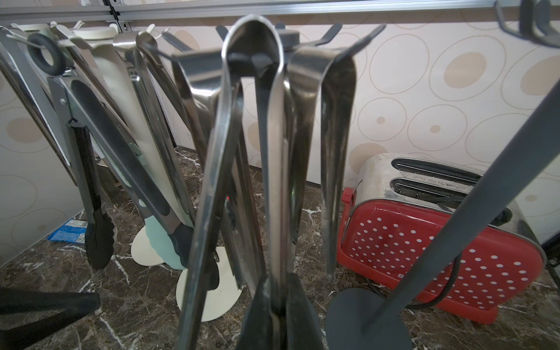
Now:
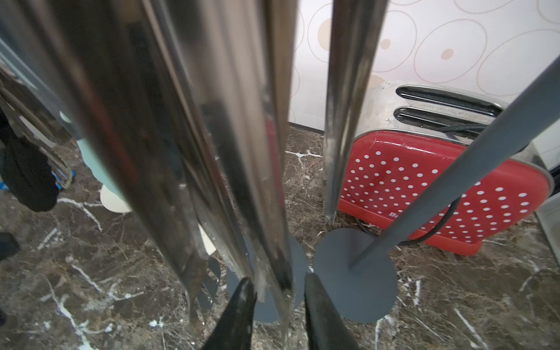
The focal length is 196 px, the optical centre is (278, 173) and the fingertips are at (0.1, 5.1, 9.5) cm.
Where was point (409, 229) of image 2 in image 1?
[413, 292]
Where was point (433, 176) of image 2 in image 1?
[430, 242]
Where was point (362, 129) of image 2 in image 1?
[364, 196]
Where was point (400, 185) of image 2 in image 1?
[402, 248]
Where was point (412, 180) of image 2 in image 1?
[413, 244]
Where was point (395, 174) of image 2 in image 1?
[397, 238]
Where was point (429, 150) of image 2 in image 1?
[423, 219]
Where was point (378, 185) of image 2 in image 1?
[383, 247]
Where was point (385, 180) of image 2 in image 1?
[388, 243]
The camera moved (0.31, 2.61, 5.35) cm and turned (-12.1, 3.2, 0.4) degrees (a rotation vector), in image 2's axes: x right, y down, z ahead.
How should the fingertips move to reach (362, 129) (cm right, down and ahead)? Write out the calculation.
Match in image 1: (364, 196)
Lens distortion: small, but non-square pixels can throw off triangulation
Depth ~ 29.4 cm
Right of the camera ~ 12.6 cm
Down from the camera ~ -6.2 cm
From the fingertips = (right, down, depth) - fingertips = (12.6, -6.2, 29.4) - (0.1, 5.1, 9.5) = (12.5, -11.3, 19.9) cm
Between the fingers? no
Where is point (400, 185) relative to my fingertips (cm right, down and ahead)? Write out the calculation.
Match in image 1: (402, 248)
Lens distortion: small, but non-square pixels can throw off triangulation
Depth ~ 29.1 cm
Right of the camera ~ 18.0 cm
Down from the camera ~ 1.6 cm
From the fingertips = (right, down, depth) - fingertips = (18.0, 1.6, 29.1) - (0.1, 5.1, 9.5) = (17.9, -3.5, 19.6) cm
Between the fingers? no
